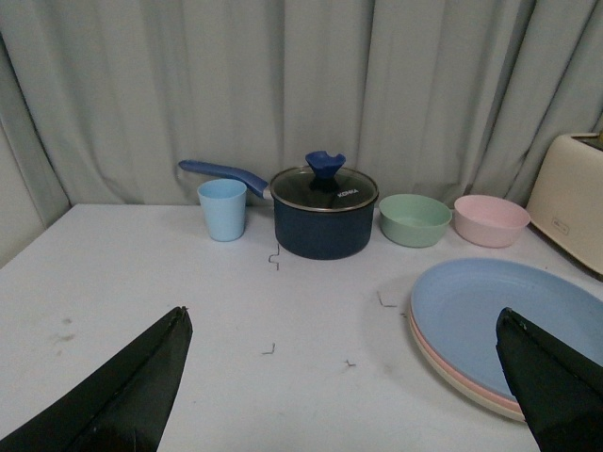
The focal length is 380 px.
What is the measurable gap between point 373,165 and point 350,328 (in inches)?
12.35

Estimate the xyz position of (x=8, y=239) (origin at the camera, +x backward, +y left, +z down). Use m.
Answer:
(-0.564, 0.444, 0.012)

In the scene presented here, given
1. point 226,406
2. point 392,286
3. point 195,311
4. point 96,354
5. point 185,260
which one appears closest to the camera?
point 226,406

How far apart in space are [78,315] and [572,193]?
72.0cm

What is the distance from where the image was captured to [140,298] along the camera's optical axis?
495 millimetres

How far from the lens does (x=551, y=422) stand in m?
0.081

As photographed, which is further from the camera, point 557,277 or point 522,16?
point 522,16

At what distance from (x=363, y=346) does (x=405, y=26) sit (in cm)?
43.6

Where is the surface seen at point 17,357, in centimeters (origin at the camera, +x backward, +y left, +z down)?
(-40.8, 31.1, 13.8)

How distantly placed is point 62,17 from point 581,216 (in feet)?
2.643

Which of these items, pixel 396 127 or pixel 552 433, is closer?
pixel 552 433

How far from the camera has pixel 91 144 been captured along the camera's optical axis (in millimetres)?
639

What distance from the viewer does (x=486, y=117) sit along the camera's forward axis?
60.4 cm

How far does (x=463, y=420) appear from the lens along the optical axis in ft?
1.138

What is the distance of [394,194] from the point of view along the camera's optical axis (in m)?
0.692

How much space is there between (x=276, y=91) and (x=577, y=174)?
0.474m

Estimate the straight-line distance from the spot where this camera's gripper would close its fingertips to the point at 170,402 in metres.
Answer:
0.047

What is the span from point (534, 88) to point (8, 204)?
2.710 feet

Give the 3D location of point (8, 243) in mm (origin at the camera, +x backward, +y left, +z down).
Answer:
(-566, 444, 18)

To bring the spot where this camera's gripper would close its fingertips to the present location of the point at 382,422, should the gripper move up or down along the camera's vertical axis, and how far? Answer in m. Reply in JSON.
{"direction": "down", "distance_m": 0.156}

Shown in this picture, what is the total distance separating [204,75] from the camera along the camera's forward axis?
563 millimetres

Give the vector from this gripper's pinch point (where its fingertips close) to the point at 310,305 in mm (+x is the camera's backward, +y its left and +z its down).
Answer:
(-384, -3, 74)

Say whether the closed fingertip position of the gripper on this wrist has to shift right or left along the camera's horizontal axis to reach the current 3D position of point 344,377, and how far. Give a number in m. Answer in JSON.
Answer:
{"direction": "right", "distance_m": 0.036}

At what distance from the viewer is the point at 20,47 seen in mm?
538

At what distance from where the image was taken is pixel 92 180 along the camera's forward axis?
67.7 cm

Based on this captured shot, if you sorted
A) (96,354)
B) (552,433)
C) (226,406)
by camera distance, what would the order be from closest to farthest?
1. (552,433)
2. (226,406)
3. (96,354)

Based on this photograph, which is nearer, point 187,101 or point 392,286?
point 392,286
